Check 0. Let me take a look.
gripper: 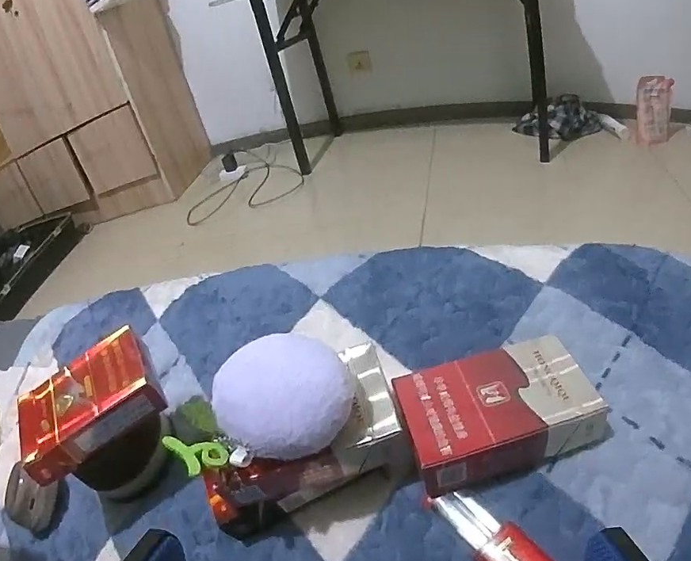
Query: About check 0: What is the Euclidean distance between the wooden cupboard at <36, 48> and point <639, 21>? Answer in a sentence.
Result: Point <639, 21> lies at a distance from the wooden cupboard at <36, 48> of about 2.215 meters.
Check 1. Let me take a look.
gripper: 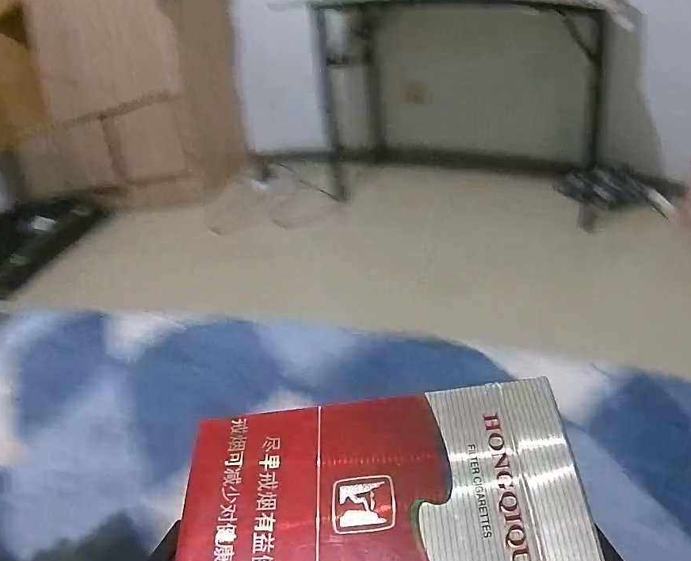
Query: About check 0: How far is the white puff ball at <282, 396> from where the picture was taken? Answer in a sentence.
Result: The depth of the white puff ball at <282, 396> is 0.196 meters.
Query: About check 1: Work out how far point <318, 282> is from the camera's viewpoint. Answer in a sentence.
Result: From where the picture was taken, point <318, 282> is about 1.288 meters away.
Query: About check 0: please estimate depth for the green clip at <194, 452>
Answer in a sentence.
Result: The camera is separated from the green clip at <194, 452> by 0.194 meters.
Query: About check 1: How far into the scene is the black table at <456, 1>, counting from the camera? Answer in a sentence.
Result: The range from the camera to the black table at <456, 1> is 1.253 meters.
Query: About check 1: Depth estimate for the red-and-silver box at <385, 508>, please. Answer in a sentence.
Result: Seen from the camera, the red-and-silver box at <385, 508> lies at a depth of 0.083 meters.
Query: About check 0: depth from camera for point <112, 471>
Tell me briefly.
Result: The range from the camera to point <112, 471> is 0.249 meters.
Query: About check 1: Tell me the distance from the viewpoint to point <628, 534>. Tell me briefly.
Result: The camera depth at point <628, 534> is 0.146 meters.
